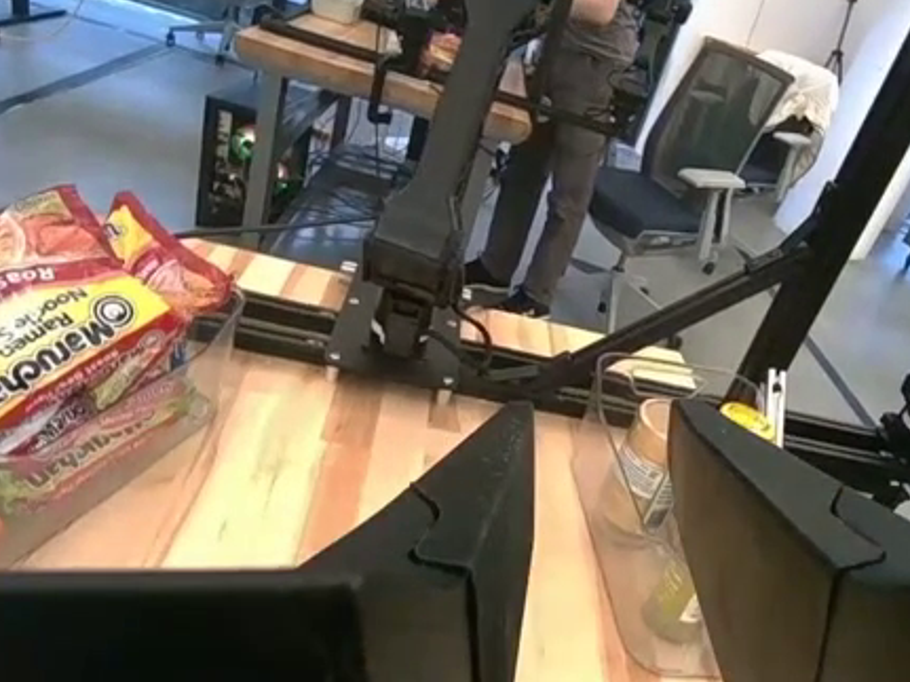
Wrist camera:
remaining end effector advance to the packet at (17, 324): 25.1 cm
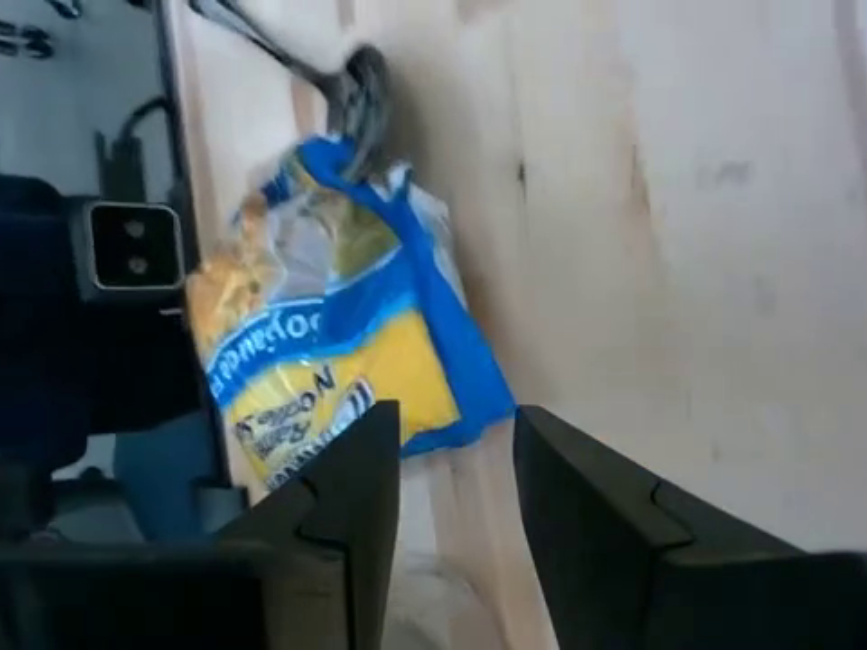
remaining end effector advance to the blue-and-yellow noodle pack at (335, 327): 4.9 cm
